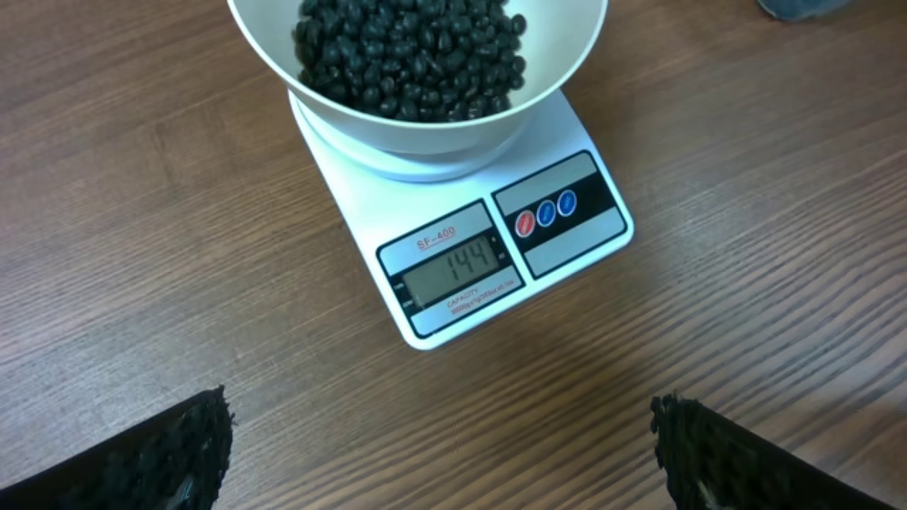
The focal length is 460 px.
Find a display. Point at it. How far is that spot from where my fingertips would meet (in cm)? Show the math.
Where the fingertips would meet: at (451, 419), depth ~ 9.5 cm
Display: at (468, 262), depth ~ 25.5 cm
Ahead = object depth - fingertip depth = 25.5 - 9.5 = 16.0 cm
Right of the fingertips ~ 0.8 cm
Down from the fingertips ~ -3.0 cm
Total distance = sqrt(ahead**2 + right**2 + down**2) = sqrt(16.0**2 + 0.8**2 + (-3.0)**2) = 16.3 cm
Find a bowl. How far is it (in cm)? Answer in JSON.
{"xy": [559, 37], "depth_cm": 23.3}
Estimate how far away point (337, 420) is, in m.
0.25
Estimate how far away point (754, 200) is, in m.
0.30
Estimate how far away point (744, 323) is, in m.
0.29
